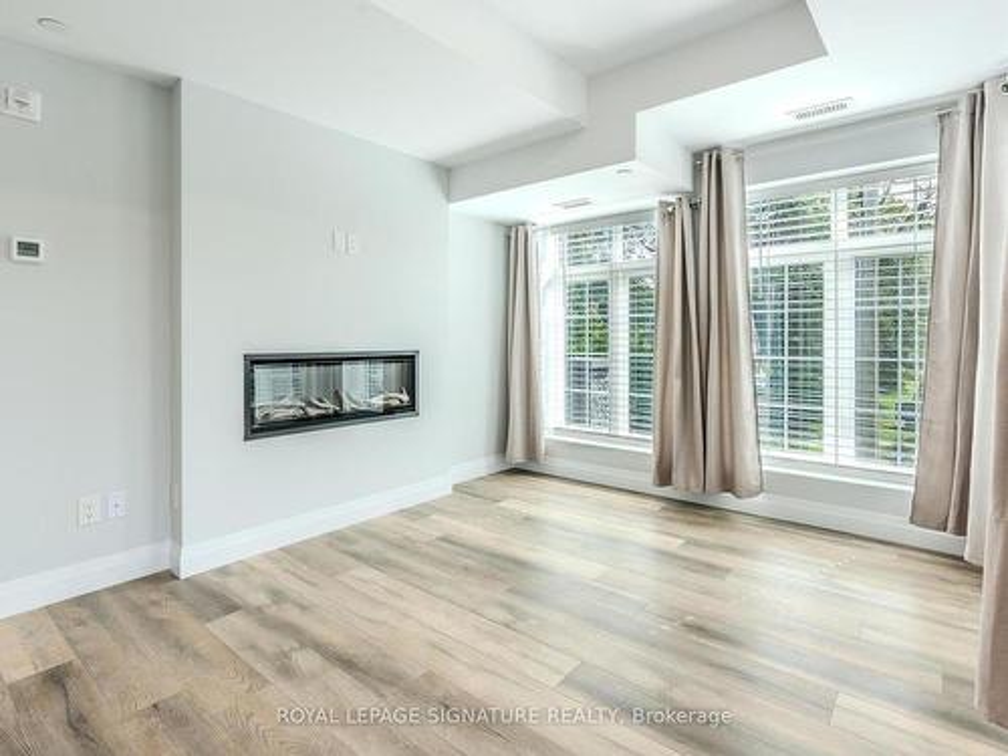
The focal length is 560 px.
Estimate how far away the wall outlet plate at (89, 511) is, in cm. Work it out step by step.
Edges: (88, 495), (88, 525)
Physical span ≈ 13.9 cm
Apparent span = 525 - 495 = 30 px
Distance from the camera = focal length · physical span / apparent span = 560 · 13.9 / 30 = 259.5 cm
